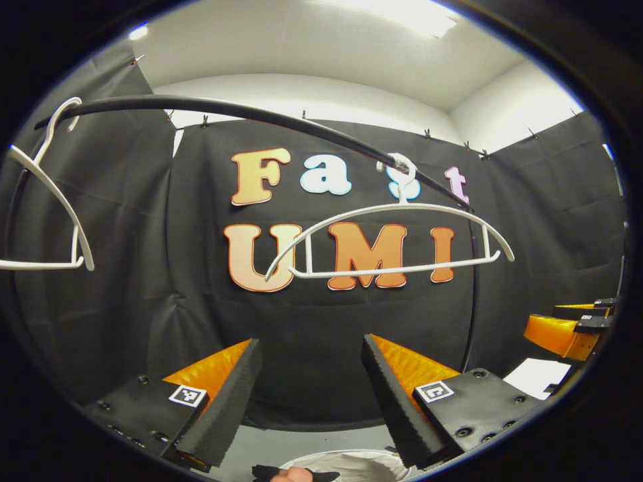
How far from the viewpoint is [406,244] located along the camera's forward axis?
881 millimetres

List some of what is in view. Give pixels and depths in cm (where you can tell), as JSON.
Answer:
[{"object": "white panel", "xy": [540, 375]}, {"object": "black rail", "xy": [255, 114], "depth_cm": 15.7}, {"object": "laundry hamper", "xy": [349, 458]}, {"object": "bare white hanger", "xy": [389, 241]}]

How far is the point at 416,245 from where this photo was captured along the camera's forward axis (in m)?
0.877

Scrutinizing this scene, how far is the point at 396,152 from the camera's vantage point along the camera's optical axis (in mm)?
973

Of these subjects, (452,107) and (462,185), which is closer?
(462,185)

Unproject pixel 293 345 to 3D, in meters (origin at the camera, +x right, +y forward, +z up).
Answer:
(-0.114, 0.805, -0.501)

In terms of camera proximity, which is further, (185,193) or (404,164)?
(185,193)

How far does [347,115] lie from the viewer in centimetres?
119.6

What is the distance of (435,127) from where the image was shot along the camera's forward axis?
4.465ft

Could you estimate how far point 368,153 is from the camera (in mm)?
236

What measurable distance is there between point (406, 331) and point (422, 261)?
0.358 metres

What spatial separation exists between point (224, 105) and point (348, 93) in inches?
62.21

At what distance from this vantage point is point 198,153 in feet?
2.910

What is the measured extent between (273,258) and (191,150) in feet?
2.569

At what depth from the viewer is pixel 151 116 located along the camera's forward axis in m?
0.569

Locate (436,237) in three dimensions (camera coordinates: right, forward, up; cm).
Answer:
(51.6, 86.4, 2.0)

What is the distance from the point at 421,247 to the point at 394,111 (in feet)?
3.938

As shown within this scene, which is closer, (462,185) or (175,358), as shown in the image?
(175,358)
